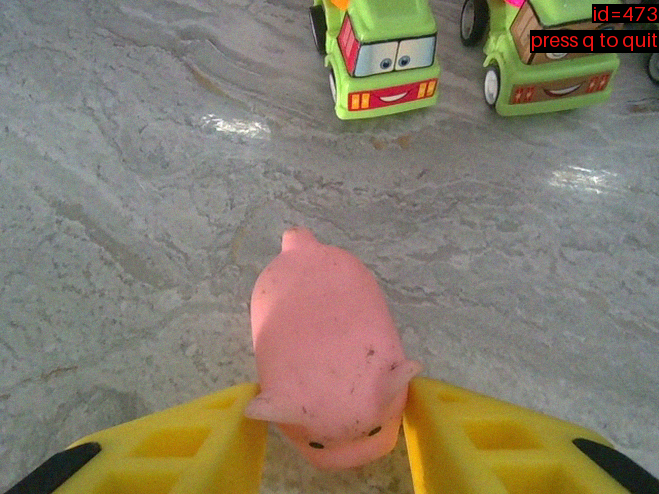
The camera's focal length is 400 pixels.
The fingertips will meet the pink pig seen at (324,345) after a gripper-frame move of 0.00 m to the left, 0.02 m up and 0.01 m back.
